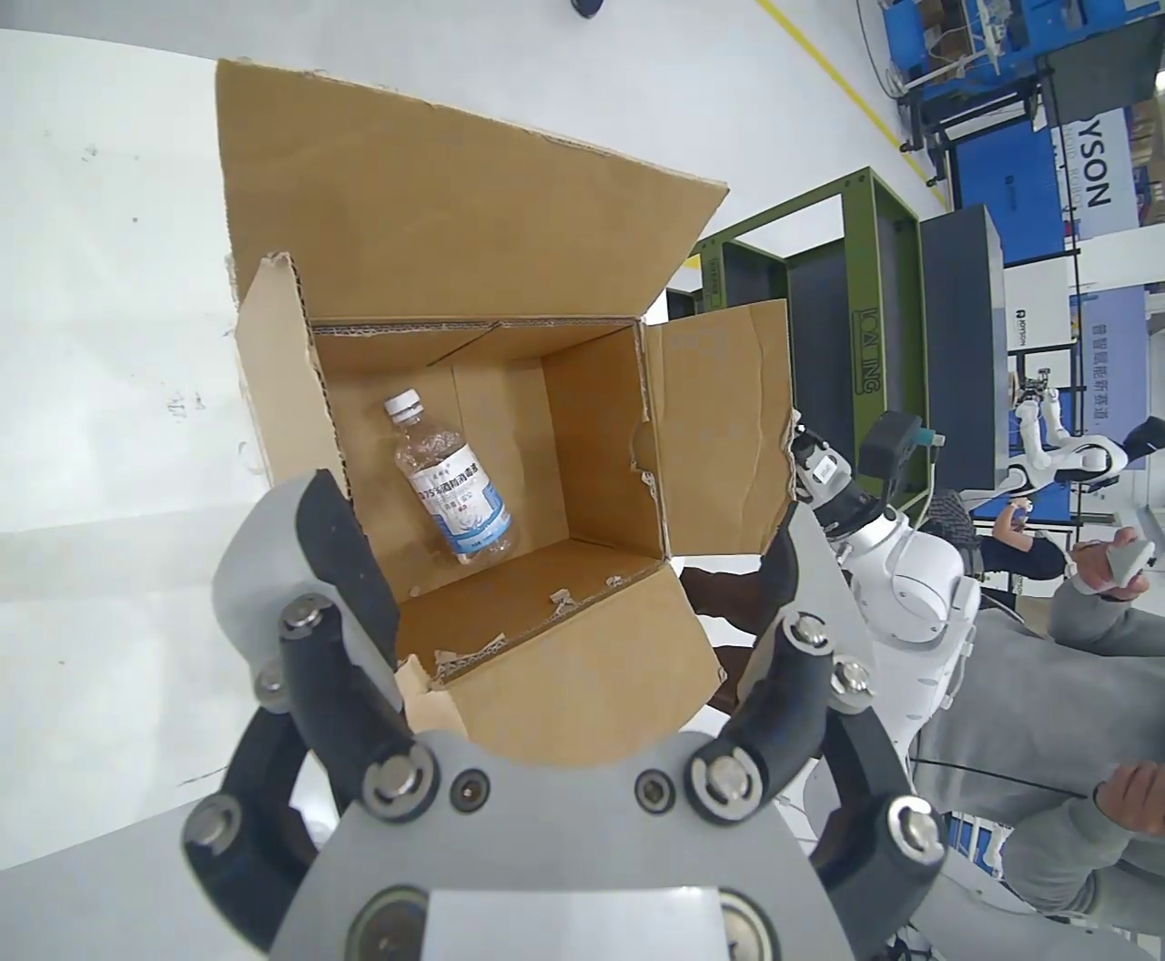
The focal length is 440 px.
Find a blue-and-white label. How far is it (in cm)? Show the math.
Location: (459, 495)
Edge pixels: (439, 463), (487, 545)
Apparent size = sqrt((487 - 439)^2 + (545 - 463)^2) = 95 px
Physical size: about 7.9 cm
Depth = focal length * physical size / apparent size = 440 * 7.9 / 95 = 36.6 cm
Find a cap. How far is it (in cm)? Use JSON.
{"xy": [410, 399], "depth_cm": 34.0}
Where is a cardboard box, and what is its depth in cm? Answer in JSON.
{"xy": [483, 265], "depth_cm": 25.6}
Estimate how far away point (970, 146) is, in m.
4.121
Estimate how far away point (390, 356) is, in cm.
33.7
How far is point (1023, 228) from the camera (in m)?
3.963
